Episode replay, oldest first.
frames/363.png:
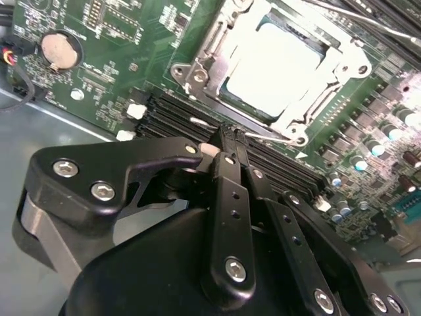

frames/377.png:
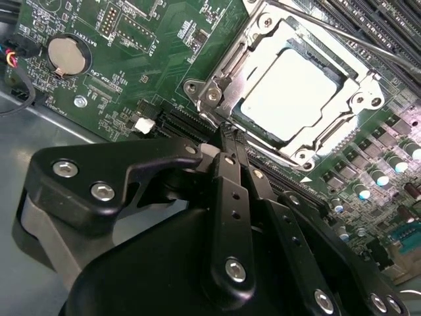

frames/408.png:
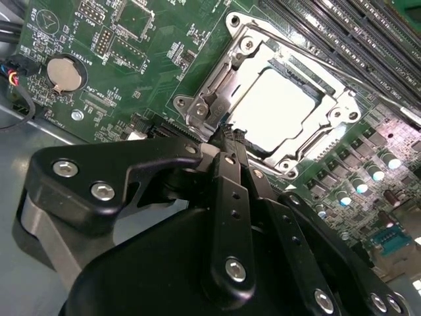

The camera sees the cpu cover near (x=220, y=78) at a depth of 0.149 metres.
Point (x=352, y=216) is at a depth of 0.210 metres.
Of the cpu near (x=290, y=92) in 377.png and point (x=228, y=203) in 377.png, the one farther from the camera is the cpu near (x=290, y=92) in 377.png.
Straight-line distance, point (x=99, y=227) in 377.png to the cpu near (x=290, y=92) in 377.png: 0.119 metres.
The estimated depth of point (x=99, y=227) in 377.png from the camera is 0.068 metres.
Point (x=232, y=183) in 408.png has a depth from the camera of 0.099 metres.
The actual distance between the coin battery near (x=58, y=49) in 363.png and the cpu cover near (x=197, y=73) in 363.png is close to 0.081 metres.
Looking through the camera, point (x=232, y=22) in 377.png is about 0.134 metres away.
